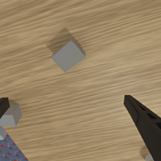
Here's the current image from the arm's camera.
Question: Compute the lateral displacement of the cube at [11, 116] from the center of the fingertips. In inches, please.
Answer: 4.7 left

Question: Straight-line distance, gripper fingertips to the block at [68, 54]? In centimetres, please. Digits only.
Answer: 10.7

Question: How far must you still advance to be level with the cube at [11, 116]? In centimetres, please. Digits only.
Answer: 11.4

